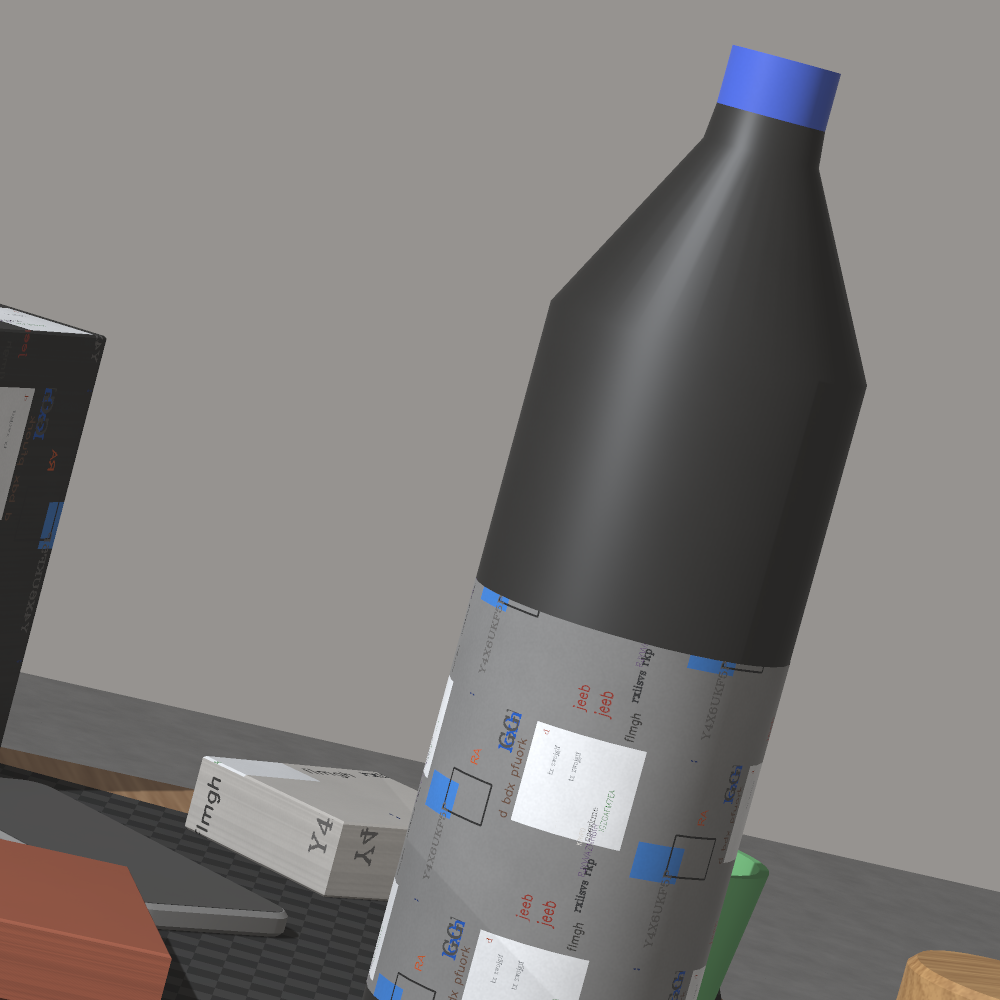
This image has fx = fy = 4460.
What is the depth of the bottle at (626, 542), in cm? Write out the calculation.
Physical size ≈ 8.7 cm
Edge pixels: (495, 507), (809, 592)
Apparent size = √((809 − 495)² + (592 − 507)²) = 325 px
Depth = focal length × physical size ÷ apparent size = 4460 × 8.7 ÷ 325 = 119.4 cm
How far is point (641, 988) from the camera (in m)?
1.181
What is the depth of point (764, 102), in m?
1.177
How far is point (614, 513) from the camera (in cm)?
116.2
